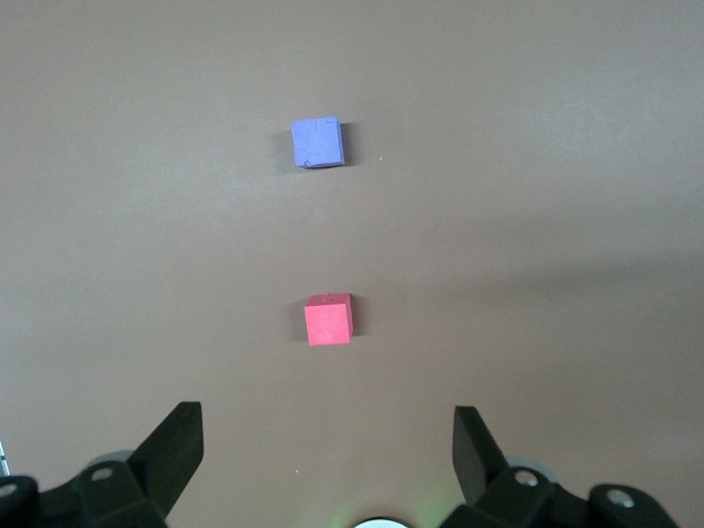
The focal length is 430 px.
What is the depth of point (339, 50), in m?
0.591
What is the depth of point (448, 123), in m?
0.600
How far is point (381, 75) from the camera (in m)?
0.594
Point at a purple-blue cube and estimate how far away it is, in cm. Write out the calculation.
Pixel: (316, 136)
Opposite edges: (315, 118), (320, 166)
Size in pixels = sqrt((320 - 315)**2 + (166 - 118)**2) = 48 px
Actual size ~ 6.3 cm
Depth = focal length * actual size / size in pixels = 430 * 6.3 / 48 = 56.4 cm
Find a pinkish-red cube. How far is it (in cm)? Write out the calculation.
Pixel: (328, 312)
Opposite edges: (327, 295), (330, 343)
Size in pixels = sqrt((330 - 327)**2 + (343 - 295)**2) = 48 px
Actual size ~ 7.0 cm
Depth = focal length * actual size / size in pixels = 430 * 7.0 / 48 = 62.7 cm
